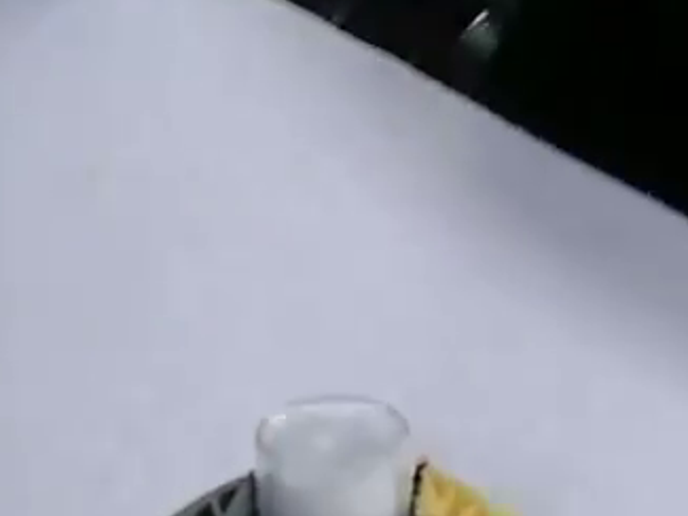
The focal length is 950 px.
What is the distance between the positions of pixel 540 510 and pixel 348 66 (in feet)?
0.918

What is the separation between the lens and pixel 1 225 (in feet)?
1.450

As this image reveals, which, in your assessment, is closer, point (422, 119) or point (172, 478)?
point (172, 478)

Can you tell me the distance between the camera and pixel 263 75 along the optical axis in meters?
0.545

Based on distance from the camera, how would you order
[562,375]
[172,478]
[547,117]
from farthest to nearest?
1. [547,117]
2. [562,375]
3. [172,478]

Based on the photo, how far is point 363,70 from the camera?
1.864ft

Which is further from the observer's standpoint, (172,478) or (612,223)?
(612,223)

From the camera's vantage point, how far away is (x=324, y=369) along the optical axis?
44.4cm

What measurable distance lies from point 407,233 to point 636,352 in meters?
0.136

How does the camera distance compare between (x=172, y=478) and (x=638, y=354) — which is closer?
(x=172, y=478)

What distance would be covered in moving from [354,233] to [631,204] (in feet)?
0.588

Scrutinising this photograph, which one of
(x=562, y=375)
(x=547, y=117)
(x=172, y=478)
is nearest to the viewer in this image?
(x=172, y=478)

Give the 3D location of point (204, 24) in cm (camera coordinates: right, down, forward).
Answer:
(-8.0, -13.3, 55.6)

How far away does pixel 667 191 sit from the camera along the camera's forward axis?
25.29 inches

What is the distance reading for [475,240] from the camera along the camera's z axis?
515 mm

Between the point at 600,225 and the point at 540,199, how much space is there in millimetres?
37

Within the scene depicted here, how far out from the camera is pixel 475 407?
454 millimetres

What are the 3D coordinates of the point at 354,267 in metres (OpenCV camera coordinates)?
(0.005, 0.005, 0.483)

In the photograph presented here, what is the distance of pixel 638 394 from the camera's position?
1.586 ft

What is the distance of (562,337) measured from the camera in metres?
0.492

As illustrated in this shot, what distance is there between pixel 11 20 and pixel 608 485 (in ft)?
1.270

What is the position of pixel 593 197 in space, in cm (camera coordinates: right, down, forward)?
(14.6, -3.5, 55.9)

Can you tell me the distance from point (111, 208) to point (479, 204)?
7.85 inches
